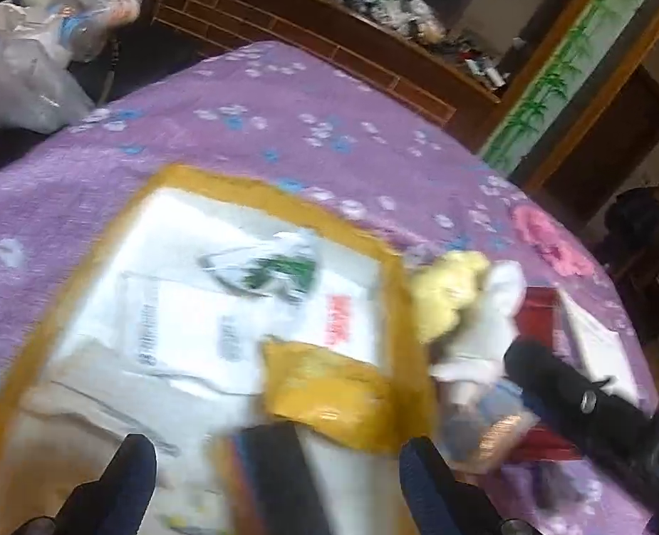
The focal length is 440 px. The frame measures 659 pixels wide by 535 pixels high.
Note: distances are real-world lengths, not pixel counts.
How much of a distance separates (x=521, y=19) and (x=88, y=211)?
4.880ft

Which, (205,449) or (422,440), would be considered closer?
(422,440)

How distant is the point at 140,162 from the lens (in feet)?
0.965

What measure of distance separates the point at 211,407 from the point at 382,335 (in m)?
0.137

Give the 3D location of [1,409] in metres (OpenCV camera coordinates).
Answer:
(-0.121, 0.049, 0.122)

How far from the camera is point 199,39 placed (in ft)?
3.899

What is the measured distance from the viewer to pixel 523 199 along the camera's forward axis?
79.2 cm

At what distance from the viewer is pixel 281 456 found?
18.1 centimetres

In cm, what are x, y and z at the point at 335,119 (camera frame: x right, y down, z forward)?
(1.1, -20.4, 58.0)

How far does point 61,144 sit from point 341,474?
0.288 metres

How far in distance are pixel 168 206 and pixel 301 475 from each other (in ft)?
0.668

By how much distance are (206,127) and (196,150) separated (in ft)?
0.157

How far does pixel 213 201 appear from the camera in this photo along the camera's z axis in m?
0.301

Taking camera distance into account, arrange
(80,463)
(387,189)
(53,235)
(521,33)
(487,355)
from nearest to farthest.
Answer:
(80,463) < (53,235) < (487,355) < (387,189) < (521,33)

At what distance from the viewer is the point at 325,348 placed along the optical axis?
245 millimetres

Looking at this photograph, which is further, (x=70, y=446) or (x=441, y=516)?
(x=70, y=446)

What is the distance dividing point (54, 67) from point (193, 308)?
0.831 m

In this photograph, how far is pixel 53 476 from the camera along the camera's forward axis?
0.130 metres

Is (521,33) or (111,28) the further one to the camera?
(521,33)

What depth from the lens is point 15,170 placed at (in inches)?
9.20

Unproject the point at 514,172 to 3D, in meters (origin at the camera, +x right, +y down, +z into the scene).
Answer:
(0.683, -0.364, 1.495)

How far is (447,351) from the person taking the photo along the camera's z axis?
0.882 ft

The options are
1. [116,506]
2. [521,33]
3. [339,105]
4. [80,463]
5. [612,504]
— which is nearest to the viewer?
[116,506]
